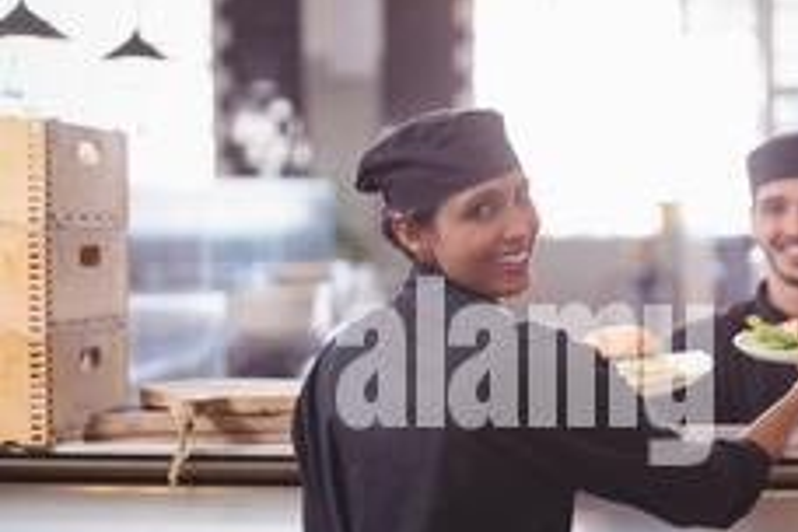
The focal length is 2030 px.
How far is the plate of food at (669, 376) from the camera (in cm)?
324.0
